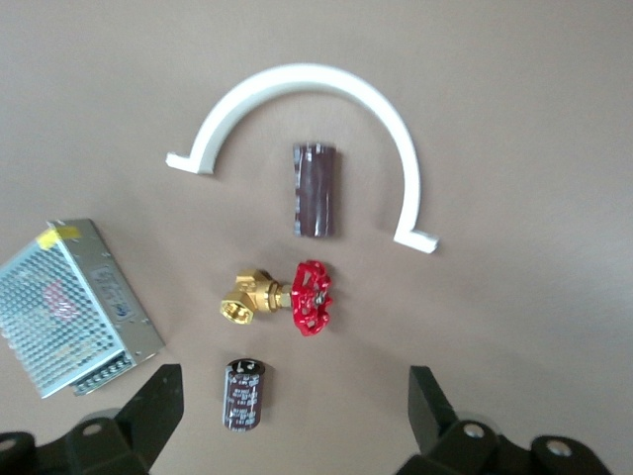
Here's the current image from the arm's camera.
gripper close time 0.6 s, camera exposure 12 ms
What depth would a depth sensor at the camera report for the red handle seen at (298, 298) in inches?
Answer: Roughly 9.6 in.
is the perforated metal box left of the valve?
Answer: yes, it's to the left
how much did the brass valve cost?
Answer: Can't tell its price from a photo.
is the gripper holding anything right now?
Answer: No, there's nothing between its fingers.
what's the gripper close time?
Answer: 0.6 s
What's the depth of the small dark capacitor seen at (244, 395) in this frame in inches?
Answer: Roughly 11.4 in.
